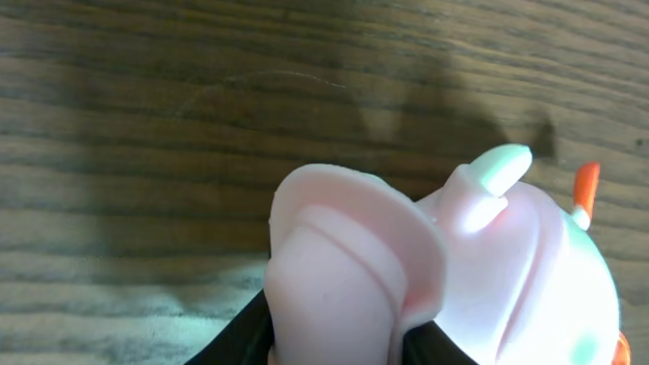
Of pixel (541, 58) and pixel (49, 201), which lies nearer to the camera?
Pixel (49, 201)
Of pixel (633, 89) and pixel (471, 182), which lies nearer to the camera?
Pixel (471, 182)
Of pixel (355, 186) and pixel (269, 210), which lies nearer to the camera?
Pixel (355, 186)
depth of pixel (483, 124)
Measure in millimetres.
122 mm
